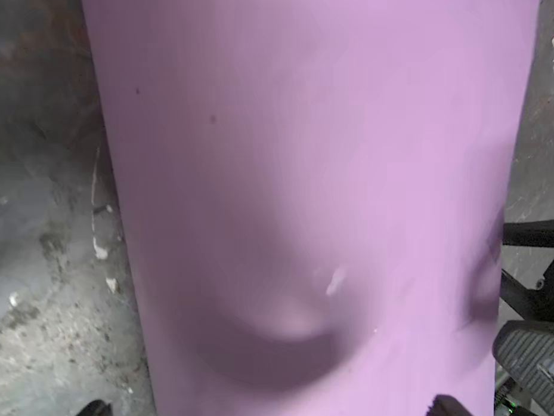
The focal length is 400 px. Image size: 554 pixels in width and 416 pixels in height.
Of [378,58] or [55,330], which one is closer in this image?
[378,58]

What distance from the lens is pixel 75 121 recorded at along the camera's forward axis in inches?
5.04

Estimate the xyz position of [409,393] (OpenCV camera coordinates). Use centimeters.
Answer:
(4.6, 6.0, 14.2)

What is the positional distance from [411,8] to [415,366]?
108 mm

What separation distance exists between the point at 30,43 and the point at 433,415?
0.466 feet

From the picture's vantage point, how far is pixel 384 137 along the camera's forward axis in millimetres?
94

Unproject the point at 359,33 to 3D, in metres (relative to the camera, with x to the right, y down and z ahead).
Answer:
(0.017, -0.033, 0.080)

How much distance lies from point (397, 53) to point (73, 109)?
0.10m

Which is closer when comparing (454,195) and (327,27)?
(327,27)

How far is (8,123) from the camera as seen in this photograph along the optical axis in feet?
0.38

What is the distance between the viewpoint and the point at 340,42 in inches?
3.11

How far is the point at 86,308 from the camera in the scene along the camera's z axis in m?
0.14

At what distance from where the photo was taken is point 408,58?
9.1 cm

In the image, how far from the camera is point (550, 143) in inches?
16.29

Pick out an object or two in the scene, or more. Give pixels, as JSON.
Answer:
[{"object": "paper", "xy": [306, 104]}]

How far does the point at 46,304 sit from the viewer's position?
134mm

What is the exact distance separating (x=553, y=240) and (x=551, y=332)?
7.9cm
